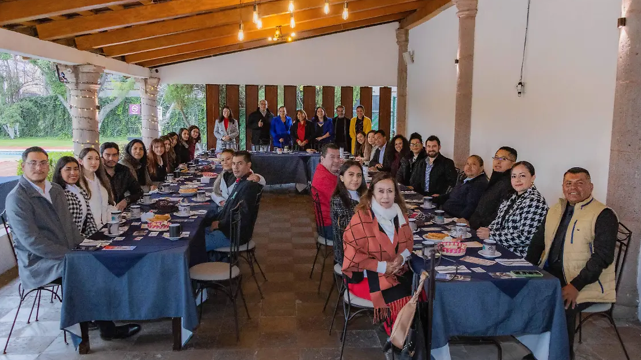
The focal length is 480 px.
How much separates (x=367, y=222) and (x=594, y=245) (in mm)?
1466

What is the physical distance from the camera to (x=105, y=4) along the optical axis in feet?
18.1

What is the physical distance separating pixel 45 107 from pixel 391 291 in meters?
14.8

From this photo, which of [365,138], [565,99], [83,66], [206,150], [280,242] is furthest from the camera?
[206,150]

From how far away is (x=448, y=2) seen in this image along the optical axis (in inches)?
345

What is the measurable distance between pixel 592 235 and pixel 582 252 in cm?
13

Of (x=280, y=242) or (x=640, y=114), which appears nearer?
(x=640, y=114)

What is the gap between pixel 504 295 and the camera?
279 centimetres

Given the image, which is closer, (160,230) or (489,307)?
(489,307)

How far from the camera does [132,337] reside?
11.7ft

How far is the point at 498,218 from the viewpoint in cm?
397

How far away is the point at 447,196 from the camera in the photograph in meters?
5.64

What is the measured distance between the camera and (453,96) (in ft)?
28.8

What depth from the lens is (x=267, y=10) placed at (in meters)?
7.95

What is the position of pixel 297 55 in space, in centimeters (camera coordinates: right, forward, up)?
(-62, 1291, 335)

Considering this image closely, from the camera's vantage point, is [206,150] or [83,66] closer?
[83,66]

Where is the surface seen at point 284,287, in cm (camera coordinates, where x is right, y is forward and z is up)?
(-35, 470, -104)

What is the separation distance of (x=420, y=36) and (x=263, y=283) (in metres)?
8.30

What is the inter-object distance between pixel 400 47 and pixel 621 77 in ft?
30.1

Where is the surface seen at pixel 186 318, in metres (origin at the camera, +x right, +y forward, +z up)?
(-0.90, 3.22, -0.93)

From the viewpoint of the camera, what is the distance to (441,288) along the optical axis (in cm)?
272

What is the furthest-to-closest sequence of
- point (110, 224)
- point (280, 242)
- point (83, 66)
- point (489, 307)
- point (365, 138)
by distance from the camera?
point (365, 138) > point (83, 66) > point (280, 242) > point (110, 224) > point (489, 307)

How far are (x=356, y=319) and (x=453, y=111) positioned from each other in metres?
5.80
